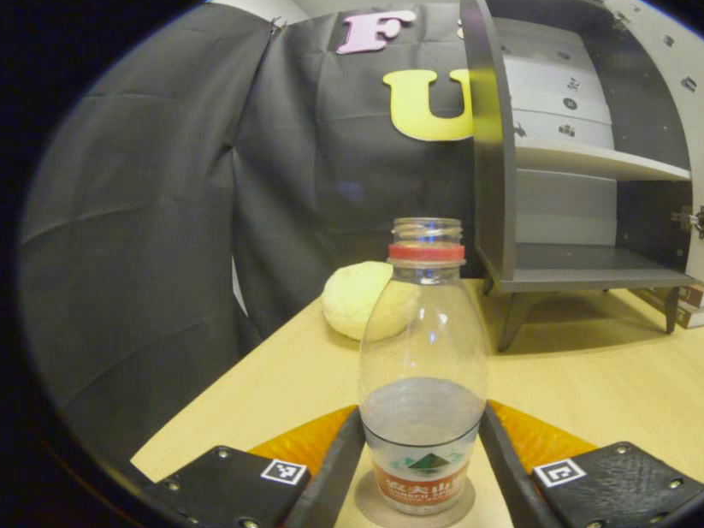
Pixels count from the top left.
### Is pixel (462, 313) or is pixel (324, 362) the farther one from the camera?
pixel (324, 362)

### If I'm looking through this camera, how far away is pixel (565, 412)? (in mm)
198 millimetres

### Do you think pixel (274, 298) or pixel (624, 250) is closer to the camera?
pixel (624, 250)

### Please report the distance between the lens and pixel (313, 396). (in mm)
322 millimetres

